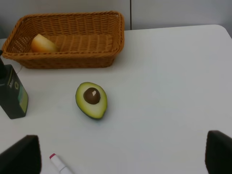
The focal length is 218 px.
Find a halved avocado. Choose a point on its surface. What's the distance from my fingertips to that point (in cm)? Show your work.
Where the fingertips would meet: at (123, 144), depth ≈ 12.0 cm
Halved avocado: at (91, 99), depth ≈ 44.0 cm
Ahead = object depth - fingertip depth = 44.0 - 12.0 = 32.0 cm
Right of the fingertips ≈ -5.2 cm
Down from the fingertips ≈ -0.8 cm
Straight-line distance = √(ahead² + right² + down²) = √(32.0² + (-5.2)² + (-0.8)²) = 32.4 cm
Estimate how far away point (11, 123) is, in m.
0.466
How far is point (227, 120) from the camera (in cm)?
43.4
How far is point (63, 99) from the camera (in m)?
0.503
